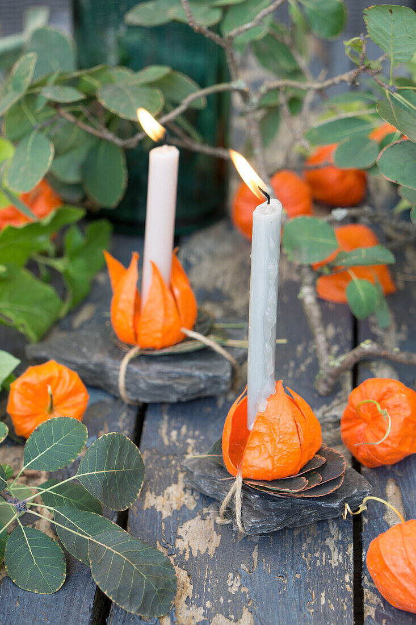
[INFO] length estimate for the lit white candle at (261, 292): 11.1 cm
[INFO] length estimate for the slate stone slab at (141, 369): 10.7 cm
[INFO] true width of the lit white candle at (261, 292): 1.1 cm
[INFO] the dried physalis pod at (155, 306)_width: 4.8 cm
